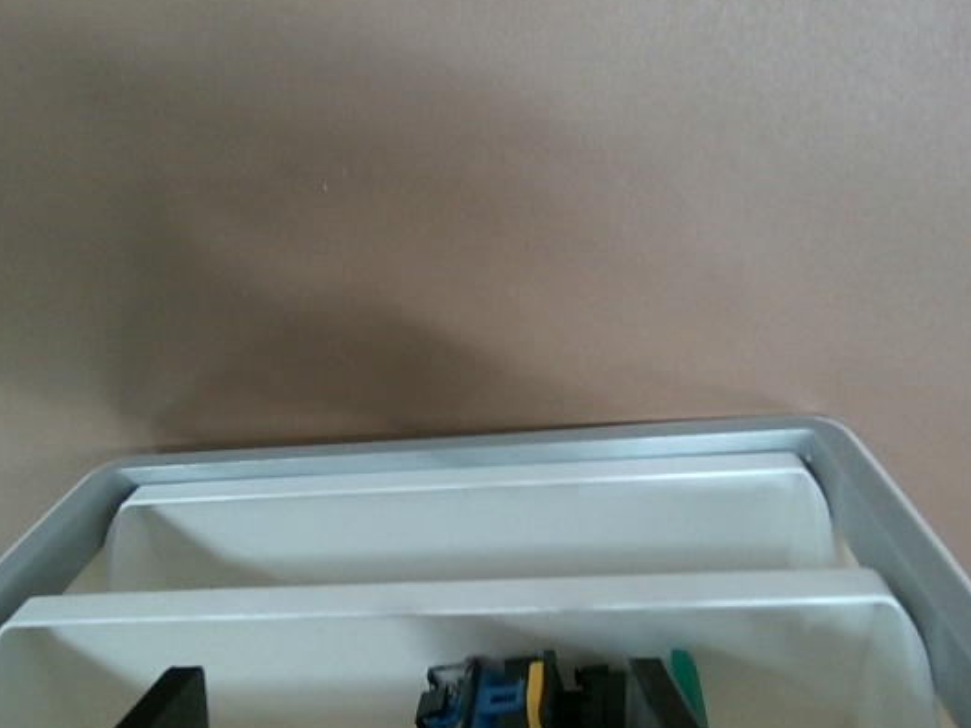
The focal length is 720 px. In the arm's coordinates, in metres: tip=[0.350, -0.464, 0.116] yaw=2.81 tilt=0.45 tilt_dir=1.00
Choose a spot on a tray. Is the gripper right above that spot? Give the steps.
Tray: at (424, 618)
Going straight down, the gripper lands at: (421, 677)
Error right in the picture ≈ -0.005 m
Error up in the picture ≈ -0.011 m (as if seen from straight overhead; perspective puts the point's pixel above the landing spot)
Picture right, in the arm's axes = (cos(yaw), sin(yaw)) = (cos(2.81), sin(2.81)) = (-0.946, 0.326)
Picture up, in the arm's axes = (-sin(yaw), cos(yaw)) = (-0.326, -0.946)
Move = error right × picture right + error up × picture up = -0.005 × (-0.946, 0.326) + (-0.011) × (-0.326, -0.946) = (0.008, 0.009) m
Goal = tip + move = (0.350, -0.464) + (0.008, 0.009) = (0.358, -0.455) m
Length of the move = √(0.008² + 0.009²) = 0.012 m
Lined up (within 0.02 m)? 0.012 < 0.02, so yes
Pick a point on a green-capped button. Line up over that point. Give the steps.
Green-capped button: at (535, 719)
Going straight down, the gripper lands at: (421, 677)
Error right in the picture ≈ 0.026 m
Error up in the picture ≈ -0.022 m
Picture right, in the arm's axes = (cos(yaw), sin(yaw)) = (cos(2.81), sin(2.81)) = (-0.946, 0.326)
Picture up, in the arm's axes = (-sin(yaw), cos(yaw)) = (-0.326, -0.946)
Move = error right × picture right + error up × picture up = 0.026 × (-0.946, 0.326) + (-0.022) × (-0.326, -0.946) = (-0.017, 0.029) m
Goal = tip + move = (0.350, -0.464) + (-0.017, 0.029) = (0.333, -0.435) m
Length of the move = √((-0.017)² + 0.029²) = 0.034 m
Lined up before the move (within 0.02 m)? 0.034 ≥ 0.02, so no
